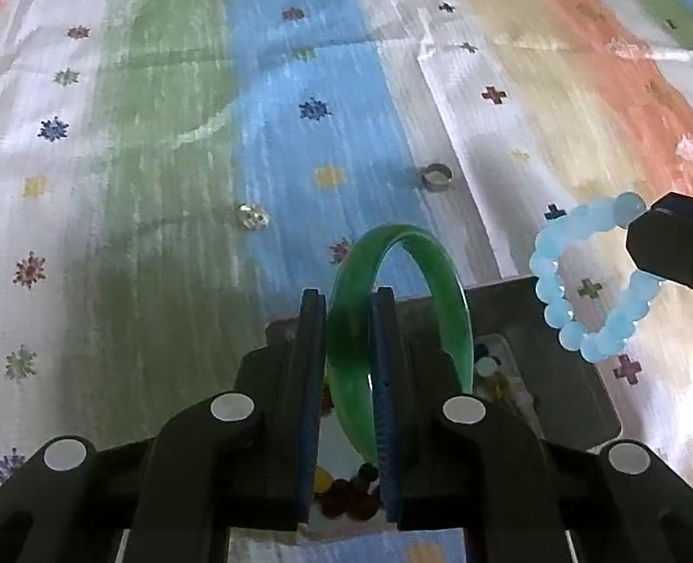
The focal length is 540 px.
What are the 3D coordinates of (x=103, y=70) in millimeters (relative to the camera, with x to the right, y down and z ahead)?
(-188, -154, 357)

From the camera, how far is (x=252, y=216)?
1.045 ft

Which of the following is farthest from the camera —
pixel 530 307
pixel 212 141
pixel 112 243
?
pixel 212 141

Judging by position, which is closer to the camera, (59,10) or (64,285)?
(64,285)

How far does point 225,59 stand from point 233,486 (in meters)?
0.372

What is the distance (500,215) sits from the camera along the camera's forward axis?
338mm

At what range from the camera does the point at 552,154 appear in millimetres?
369

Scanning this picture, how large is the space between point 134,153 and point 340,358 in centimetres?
26.5

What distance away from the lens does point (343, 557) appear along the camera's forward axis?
9.08 inches

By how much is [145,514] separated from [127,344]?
0.221 metres

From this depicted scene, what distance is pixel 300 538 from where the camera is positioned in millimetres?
232

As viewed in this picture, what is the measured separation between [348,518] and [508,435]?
18.7 centimetres

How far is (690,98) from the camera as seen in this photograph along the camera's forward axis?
43.8 cm

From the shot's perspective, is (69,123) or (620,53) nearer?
(69,123)

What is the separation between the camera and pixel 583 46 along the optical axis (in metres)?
0.441

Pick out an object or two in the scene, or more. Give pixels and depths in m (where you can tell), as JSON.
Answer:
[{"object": "silver ring", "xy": [435, 178]}, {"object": "pale blue bead bracelet", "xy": [551, 300]}, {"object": "striped cloth", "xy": [180, 91], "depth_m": 0.358}, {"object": "small sparkling ring", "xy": [252, 215]}, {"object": "green bangle", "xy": [429, 274]}]

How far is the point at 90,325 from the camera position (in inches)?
10.36

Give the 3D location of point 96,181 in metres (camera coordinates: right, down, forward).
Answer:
(-0.158, -0.058, 0.309)
